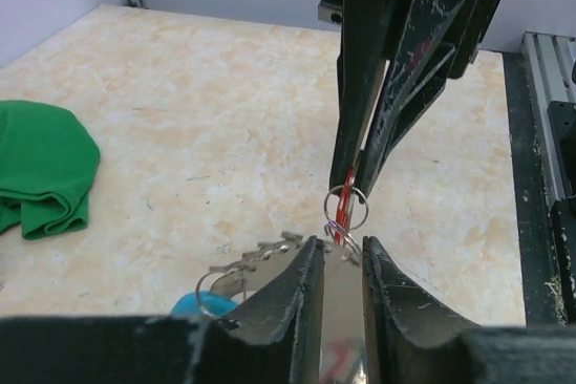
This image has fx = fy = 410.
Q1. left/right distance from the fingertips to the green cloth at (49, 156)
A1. left: 30.2 centimetres

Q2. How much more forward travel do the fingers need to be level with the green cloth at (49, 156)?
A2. 21.3 centimetres

